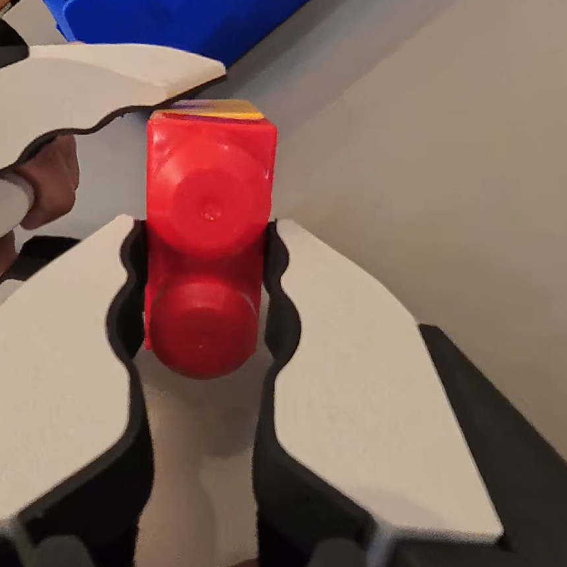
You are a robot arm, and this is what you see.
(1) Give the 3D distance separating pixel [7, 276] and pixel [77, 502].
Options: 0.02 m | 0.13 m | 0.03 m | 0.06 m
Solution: 0.13 m
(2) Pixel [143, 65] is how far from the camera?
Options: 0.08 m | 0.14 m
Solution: 0.14 m
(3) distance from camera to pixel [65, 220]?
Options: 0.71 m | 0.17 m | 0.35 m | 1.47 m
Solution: 0.35 m
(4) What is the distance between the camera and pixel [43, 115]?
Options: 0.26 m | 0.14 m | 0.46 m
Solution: 0.14 m
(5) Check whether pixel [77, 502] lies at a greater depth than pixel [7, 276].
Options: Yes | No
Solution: No
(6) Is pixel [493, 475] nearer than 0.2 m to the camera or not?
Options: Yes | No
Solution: Yes
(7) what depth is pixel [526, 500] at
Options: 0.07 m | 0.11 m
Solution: 0.07 m
